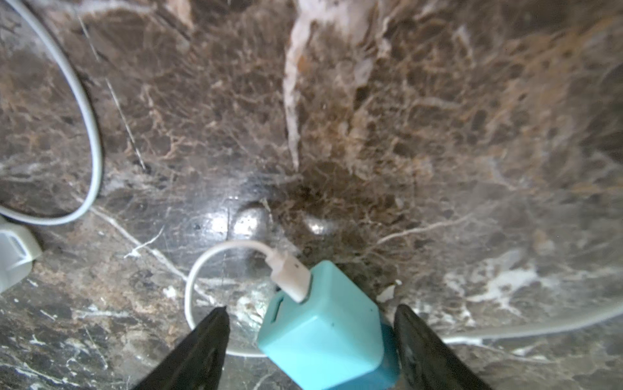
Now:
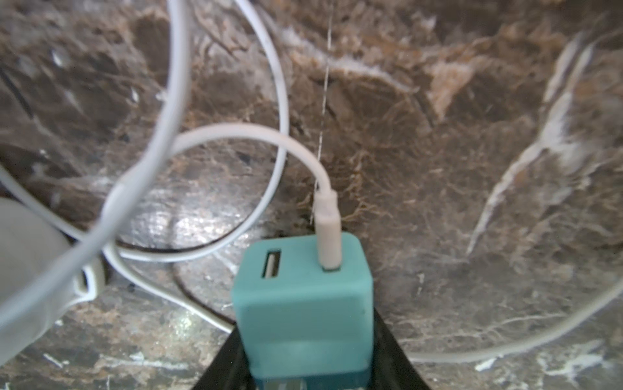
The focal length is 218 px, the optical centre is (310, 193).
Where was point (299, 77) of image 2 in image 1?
[64, 33]
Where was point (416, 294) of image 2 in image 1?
[270, 222]
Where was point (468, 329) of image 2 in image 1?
[343, 255]
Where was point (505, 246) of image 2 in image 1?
[331, 151]
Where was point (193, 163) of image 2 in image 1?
[40, 135]
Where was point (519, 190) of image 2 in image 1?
[311, 81]
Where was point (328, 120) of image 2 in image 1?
[105, 64]
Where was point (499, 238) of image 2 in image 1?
[320, 143]
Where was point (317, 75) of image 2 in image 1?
[75, 25]
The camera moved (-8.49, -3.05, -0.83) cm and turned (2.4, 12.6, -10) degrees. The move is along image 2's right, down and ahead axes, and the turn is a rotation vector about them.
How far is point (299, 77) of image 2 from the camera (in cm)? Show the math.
Match in image 1: (64, 33)
Lens distortion: small, but non-square pixels can throw off triangulation
Depth ~ 6.6 cm
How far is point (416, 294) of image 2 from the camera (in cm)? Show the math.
Match in image 1: (270, 222)
Lens distortion: small, but non-square pixels can throw off triangulation
Depth ~ 9.4 cm
